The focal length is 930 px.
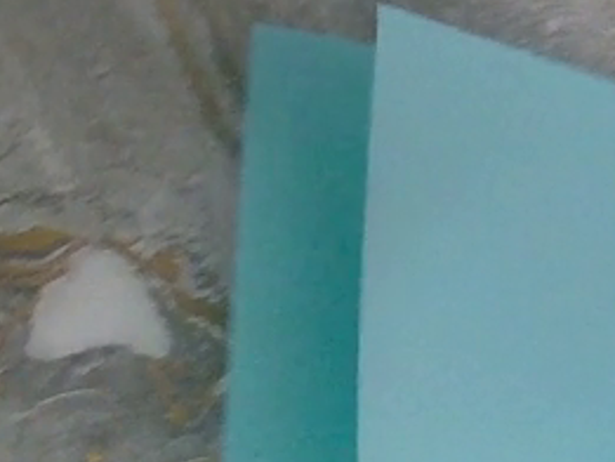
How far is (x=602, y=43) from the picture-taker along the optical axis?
19.0cm

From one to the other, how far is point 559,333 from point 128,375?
0.078 meters

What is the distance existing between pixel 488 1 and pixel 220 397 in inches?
3.47

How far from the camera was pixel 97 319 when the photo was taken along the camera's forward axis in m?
0.149

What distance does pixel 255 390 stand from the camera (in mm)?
162

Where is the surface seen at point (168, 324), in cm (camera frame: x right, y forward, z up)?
(-2.2, 15.4, -1.5)

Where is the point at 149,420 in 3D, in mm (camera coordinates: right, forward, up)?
(-26, 155, -31)

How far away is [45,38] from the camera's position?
0.141m

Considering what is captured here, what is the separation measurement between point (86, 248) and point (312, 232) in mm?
38

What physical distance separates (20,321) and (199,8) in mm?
55

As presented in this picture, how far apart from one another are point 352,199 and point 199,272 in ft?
0.099

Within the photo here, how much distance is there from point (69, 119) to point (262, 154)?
0.102ft

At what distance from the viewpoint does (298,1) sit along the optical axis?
15.8cm

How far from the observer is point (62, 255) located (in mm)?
145

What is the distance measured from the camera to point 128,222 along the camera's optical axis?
0.489 ft

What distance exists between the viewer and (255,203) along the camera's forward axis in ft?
0.519

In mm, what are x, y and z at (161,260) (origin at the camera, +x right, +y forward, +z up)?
(-23, 152, -5)

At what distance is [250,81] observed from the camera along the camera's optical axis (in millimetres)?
156
